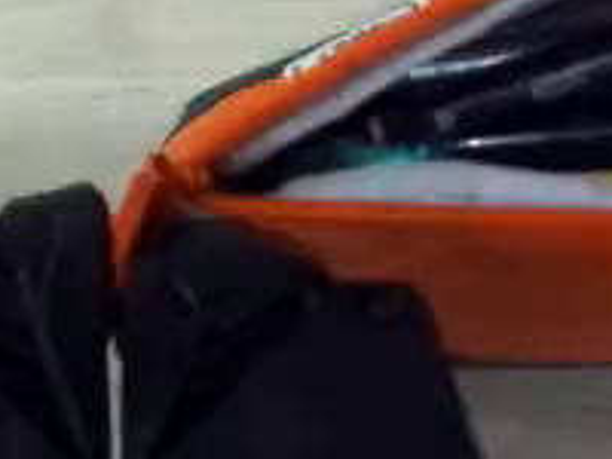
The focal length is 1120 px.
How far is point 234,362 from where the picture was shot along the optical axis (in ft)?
0.448

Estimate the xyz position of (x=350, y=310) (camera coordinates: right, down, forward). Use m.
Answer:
(0.005, 0.010, 0.145)

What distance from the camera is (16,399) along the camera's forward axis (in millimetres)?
126

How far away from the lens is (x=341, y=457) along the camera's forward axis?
0.125 m

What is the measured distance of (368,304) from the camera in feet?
0.482

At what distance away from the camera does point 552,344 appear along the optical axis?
0.250 metres

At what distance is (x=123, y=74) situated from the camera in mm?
323

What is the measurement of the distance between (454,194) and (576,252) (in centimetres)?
2.5

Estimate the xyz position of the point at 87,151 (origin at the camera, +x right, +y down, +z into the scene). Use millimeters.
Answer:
(-64, -23, 321)

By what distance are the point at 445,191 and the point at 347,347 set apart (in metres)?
0.085

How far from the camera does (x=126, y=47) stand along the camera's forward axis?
12.74 inches

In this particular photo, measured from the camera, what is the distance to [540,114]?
256mm

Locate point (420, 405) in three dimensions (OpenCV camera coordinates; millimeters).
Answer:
(12, 20, 133)

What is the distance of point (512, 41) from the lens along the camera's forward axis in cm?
24.7
